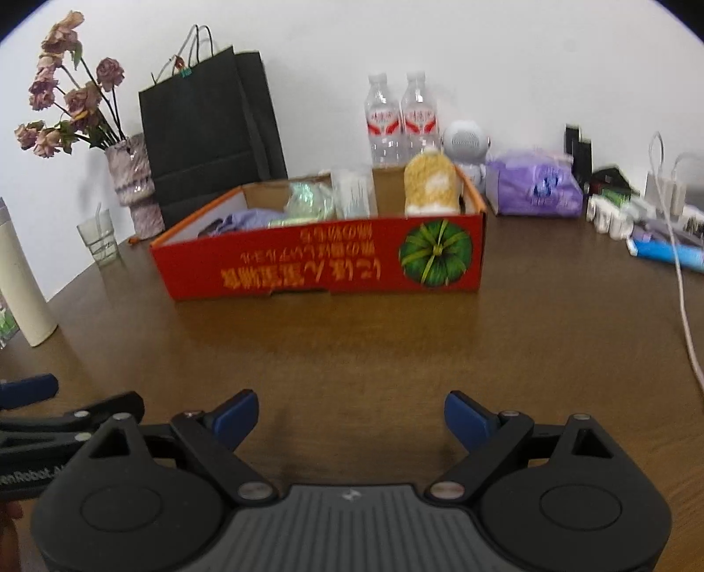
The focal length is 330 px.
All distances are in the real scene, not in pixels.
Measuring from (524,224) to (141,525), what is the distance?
454 millimetres

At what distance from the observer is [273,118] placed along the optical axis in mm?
540

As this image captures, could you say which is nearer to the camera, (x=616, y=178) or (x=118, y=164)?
(x=616, y=178)

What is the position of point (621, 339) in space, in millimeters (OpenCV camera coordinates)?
(205, 17, 188)

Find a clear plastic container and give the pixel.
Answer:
(354, 193)

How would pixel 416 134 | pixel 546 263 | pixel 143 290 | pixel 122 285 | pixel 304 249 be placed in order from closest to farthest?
pixel 304 249, pixel 546 263, pixel 143 290, pixel 122 285, pixel 416 134

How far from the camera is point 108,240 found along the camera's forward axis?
0.54m

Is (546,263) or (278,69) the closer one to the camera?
(546,263)

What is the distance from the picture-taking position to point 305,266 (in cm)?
27.4

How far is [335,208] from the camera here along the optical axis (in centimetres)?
37.2

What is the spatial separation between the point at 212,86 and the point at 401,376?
0.55 metres

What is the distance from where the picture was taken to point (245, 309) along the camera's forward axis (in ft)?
0.96

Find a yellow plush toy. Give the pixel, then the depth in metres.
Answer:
(431, 185), 0.288 metres

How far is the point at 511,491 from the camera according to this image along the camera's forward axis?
0.172 ft

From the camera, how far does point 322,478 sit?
0.15m

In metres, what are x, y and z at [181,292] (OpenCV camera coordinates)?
(-0.184, -0.027, 0.317)

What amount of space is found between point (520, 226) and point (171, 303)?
436 millimetres

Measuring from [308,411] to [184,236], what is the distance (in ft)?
0.91

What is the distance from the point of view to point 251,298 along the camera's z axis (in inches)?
12.06
